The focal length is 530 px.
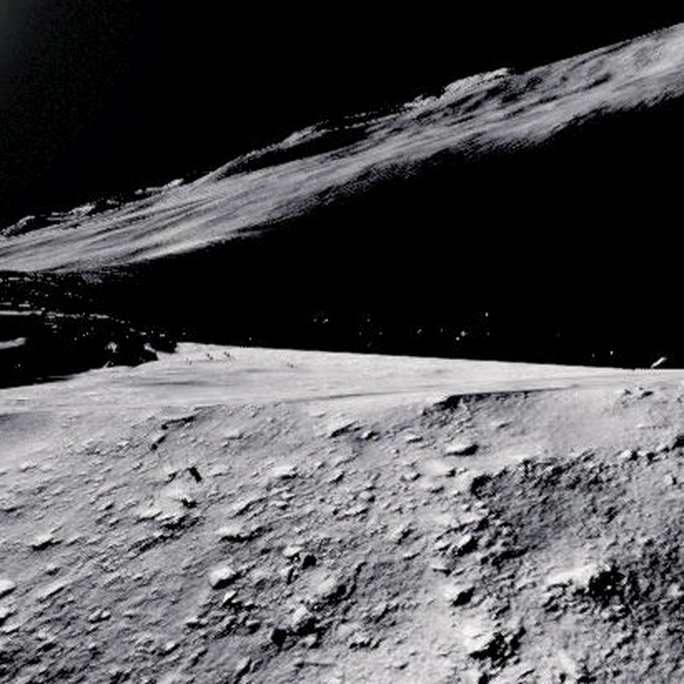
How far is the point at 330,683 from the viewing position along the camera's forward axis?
1.17 meters

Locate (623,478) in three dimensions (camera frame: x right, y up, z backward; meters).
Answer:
(0.82, -0.41, -1.72)

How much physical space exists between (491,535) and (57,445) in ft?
7.05

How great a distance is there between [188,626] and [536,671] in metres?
0.82

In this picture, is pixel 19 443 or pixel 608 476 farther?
pixel 19 443

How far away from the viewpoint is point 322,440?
223 cm

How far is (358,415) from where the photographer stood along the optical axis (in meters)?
2.40

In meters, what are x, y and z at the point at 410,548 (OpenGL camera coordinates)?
(0.18, -0.58, -1.55)

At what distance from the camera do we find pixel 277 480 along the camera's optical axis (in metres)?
1.99

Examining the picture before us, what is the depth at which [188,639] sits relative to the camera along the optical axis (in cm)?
134

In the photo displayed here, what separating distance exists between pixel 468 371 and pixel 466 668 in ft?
21.7

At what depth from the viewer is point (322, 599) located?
1.41 meters

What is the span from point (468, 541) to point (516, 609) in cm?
26

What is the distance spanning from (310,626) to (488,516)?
0.62 metres

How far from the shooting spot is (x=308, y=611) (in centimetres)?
138

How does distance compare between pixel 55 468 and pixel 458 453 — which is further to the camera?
pixel 55 468

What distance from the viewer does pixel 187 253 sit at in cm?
5878

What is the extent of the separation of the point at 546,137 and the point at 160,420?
8762 centimetres

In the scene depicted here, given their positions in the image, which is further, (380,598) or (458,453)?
(458,453)

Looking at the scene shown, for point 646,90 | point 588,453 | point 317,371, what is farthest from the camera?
point 646,90

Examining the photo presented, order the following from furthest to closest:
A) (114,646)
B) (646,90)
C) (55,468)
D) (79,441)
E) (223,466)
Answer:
(646,90) → (79,441) → (55,468) → (223,466) → (114,646)

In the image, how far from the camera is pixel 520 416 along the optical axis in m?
2.17

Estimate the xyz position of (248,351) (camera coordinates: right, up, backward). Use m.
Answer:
(-1.67, -0.18, -9.15)
